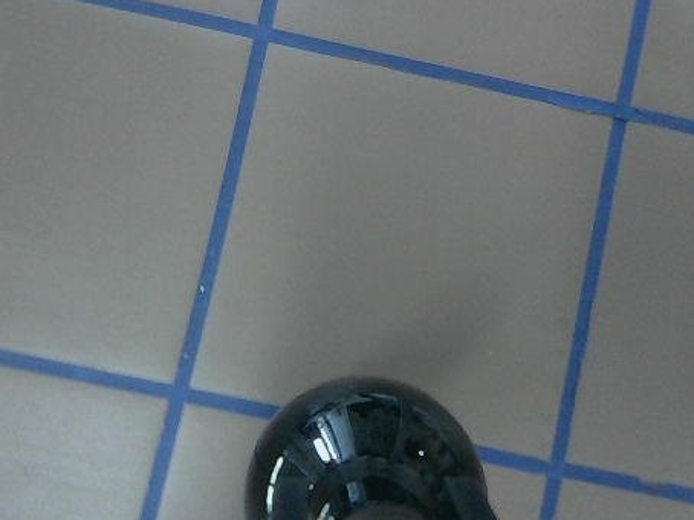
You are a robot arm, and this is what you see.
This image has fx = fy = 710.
[request] How far back from the lens is the point at (x=110, y=181), in millimetres?
[reply] About 446 mm
[request] Checking: how far is the point at (x=546, y=445) from my camera right now, in millimetres?
[reply] About 451 mm
[request] From where this photo was taken, how far away is the point at (x=570, y=259), in millimetres?
[reply] About 465 mm
